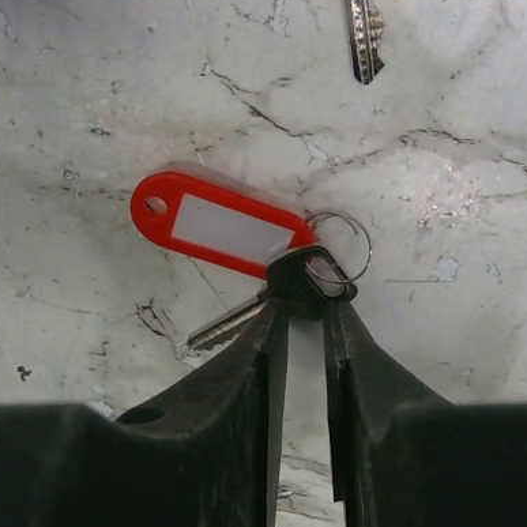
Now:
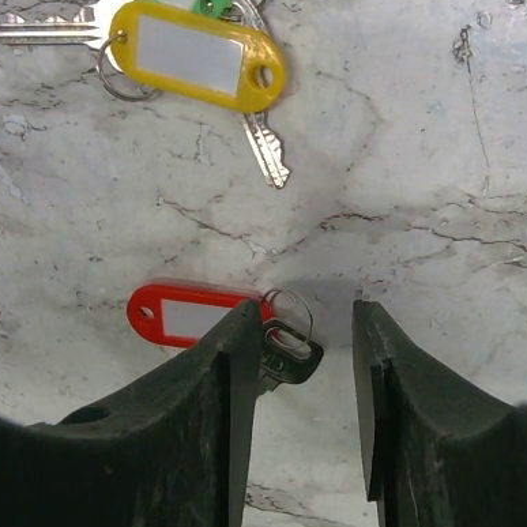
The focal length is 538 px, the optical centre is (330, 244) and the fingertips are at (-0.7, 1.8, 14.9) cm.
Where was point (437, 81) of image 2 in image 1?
out of view
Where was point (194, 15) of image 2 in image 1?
out of view
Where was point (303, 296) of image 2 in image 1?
[358, 218]
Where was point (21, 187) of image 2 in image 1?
[7, 13]
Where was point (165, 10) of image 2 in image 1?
out of view
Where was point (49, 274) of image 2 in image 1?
[29, 141]
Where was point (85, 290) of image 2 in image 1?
[76, 170]
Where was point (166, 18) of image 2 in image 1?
out of view
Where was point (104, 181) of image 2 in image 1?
[133, 29]
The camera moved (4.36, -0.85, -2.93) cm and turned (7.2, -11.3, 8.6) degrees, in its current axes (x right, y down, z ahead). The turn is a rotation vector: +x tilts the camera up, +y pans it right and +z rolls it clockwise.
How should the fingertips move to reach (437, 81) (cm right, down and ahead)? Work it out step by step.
Same point in image 1: out of view, so can't triangulate
Depth ≈ 14.2 cm
Right of the camera = (x - centre x) * depth / focal length = (437 - 330) * 14.2 / 538 = 2.8 cm
Down from the camera = (y - centre y) * depth / focal length = (81 - 244) * 14.2 / 538 = -4.3 cm
Offset = (right, down, depth) - fingertips = (2.8, -4.3, 14.2) - (-0.7, 1.8, 14.9) = (3.5, -6.1, -0.7) cm
Would closing now pinch that exact spot? no
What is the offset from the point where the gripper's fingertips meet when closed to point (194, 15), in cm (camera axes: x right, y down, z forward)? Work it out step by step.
Same point in image 1: out of view, so can't triangulate
Depth ≈ 13.8 cm
Right of the camera = (x - centre x) * depth / focal length = (194 - 330) * 13.8 / 538 = -3.5 cm
Down from the camera = (y - centre y) * depth / focal length = (15 - 244) * 13.8 / 538 = -5.9 cm
Offset = (right, down, depth) - fingertips = (-3.5, -5.9, 13.8) - (-0.7, 1.8, 14.9) = (-2.8, -7.7, -1.1) cm
Would closing now pinch that exact spot? no
